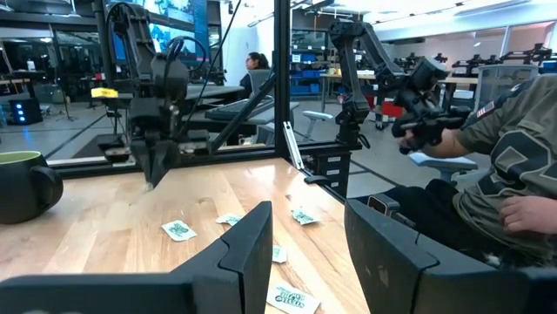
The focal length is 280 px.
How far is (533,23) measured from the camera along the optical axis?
408.3 centimetres

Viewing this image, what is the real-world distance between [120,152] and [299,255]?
1.175 ft

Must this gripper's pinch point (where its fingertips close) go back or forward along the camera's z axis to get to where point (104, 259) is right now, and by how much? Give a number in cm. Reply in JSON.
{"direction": "forward", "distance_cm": 27.2}

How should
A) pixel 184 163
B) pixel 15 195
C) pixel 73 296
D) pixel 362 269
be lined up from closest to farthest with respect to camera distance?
pixel 73 296, pixel 362 269, pixel 15 195, pixel 184 163

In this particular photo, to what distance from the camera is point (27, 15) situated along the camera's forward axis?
14.003ft

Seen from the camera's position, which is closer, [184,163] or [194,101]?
[184,163]

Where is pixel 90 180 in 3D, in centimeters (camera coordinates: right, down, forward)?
(-44.0, 4.9, 64.6)

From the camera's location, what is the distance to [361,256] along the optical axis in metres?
0.088

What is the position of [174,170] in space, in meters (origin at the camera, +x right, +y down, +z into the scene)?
(-0.271, 0.027, 0.715)

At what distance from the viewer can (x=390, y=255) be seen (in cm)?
7.0

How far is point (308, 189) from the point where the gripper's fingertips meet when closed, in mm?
505

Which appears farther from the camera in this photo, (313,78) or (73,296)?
(313,78)

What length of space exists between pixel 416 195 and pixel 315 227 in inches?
18.19

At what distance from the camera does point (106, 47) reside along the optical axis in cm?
109.5

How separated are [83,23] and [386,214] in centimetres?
575.2

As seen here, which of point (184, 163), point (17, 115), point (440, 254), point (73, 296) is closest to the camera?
point (73, 296)

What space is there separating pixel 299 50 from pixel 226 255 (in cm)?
538.8

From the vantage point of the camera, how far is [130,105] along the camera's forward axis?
45.6 centimetres

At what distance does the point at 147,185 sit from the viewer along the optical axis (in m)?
0.621

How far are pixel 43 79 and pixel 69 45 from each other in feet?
2.305

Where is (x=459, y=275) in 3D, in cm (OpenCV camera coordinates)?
(3.1, 2.0, 4.8)

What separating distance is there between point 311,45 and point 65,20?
402.3 centimetres

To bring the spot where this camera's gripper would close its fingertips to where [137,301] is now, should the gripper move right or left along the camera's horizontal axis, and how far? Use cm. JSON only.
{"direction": "left", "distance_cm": 2.8}

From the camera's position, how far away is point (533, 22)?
4082 millimetres

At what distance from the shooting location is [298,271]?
36.4 centimetres

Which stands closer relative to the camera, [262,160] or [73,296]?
[73,296]

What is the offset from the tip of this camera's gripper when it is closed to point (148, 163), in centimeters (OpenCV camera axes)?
(-22.9, -1.3, 35.5)
